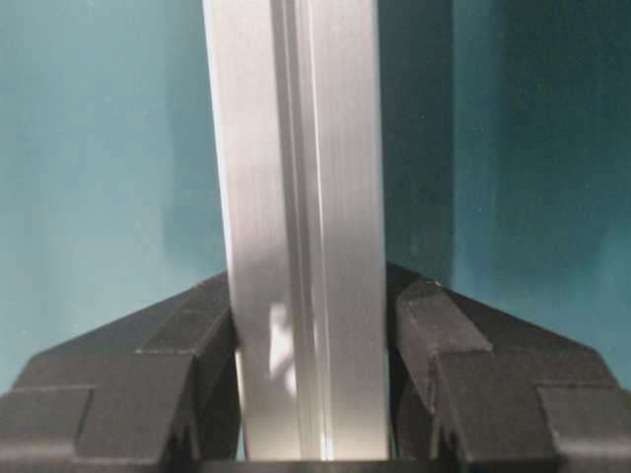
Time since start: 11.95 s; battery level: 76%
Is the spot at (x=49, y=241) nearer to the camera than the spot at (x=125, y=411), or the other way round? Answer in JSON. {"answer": "spot at (x=125, y=411)"}
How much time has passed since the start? 11.95 s
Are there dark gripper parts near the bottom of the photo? Yes, dark gripper parts can be seen along the bottom.
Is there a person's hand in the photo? No, no hand is visible.
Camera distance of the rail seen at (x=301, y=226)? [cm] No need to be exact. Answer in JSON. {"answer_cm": 11}
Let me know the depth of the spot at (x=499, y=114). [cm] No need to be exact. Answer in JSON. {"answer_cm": 16}
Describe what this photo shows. A long silver metal piece with a groove down its length runs from the top of the view to the bottom. Black, ridged gripper fingers are on both sides of its lower end. The background is a plain teal surface.
